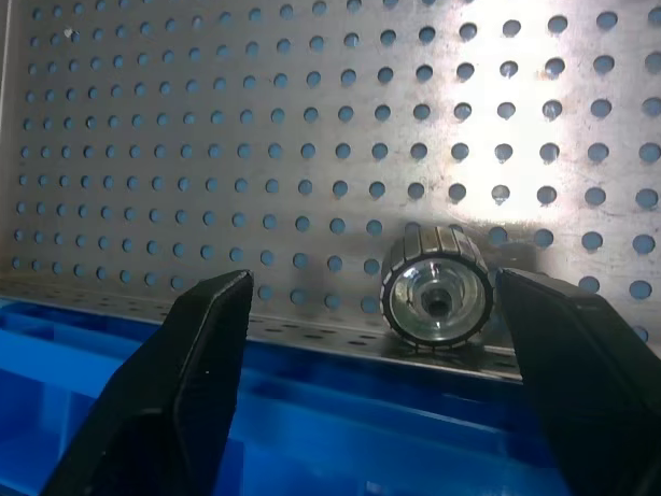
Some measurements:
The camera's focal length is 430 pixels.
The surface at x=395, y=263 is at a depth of 14.4 centimeters.
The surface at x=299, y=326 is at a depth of 17.6 centimeters.
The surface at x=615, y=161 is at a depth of 14.4 centimeters.
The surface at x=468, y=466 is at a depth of 9.8 centimeters.
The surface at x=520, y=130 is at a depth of 15.4 centimeters.
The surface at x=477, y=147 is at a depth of 15.8 centimeters.
